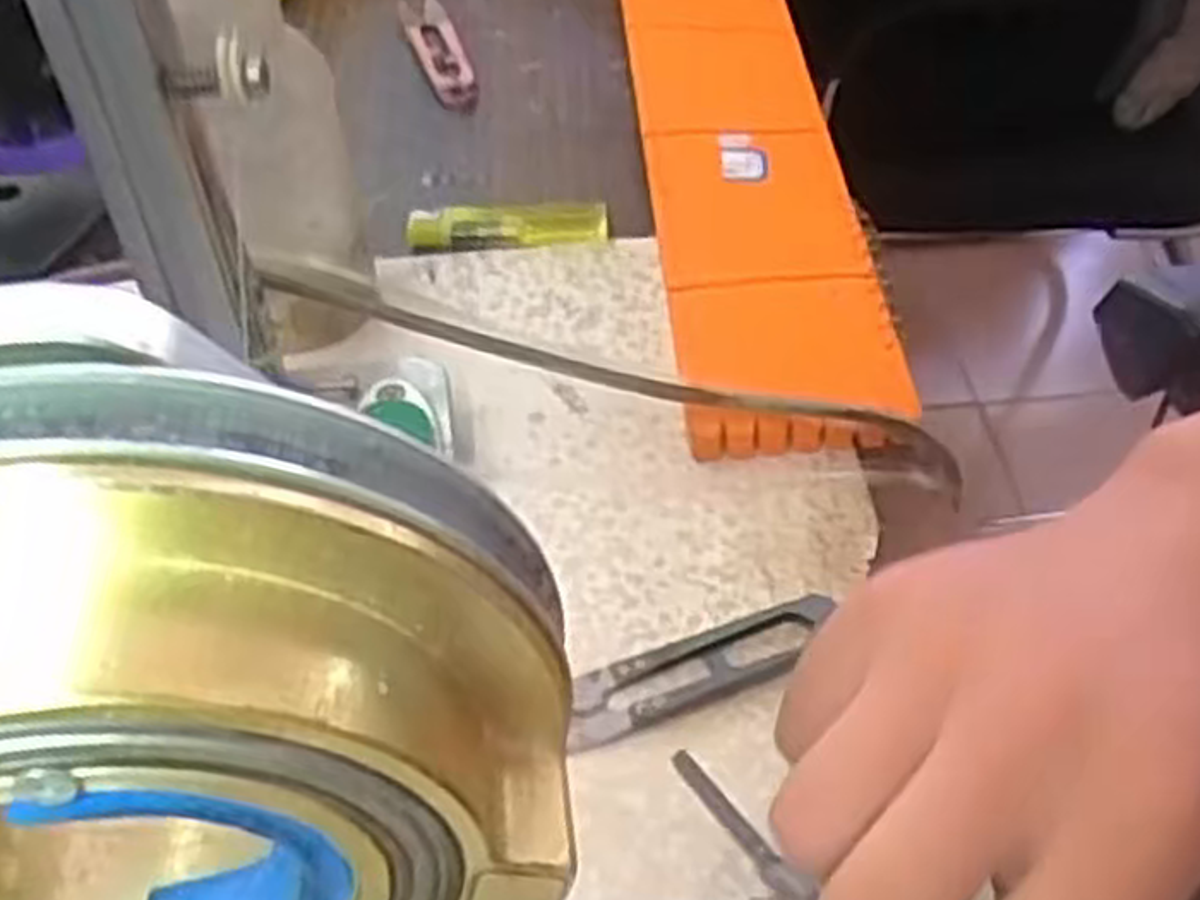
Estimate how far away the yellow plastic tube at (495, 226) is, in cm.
51.3
